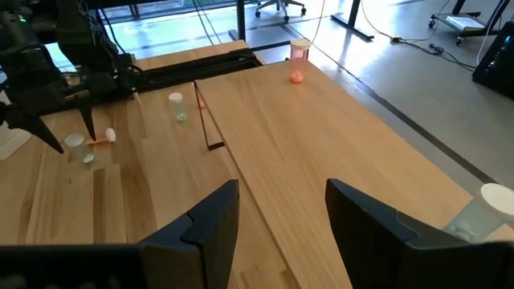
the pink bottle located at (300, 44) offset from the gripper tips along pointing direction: 291 mm
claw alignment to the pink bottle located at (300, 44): 42 mm right / 60 mm up
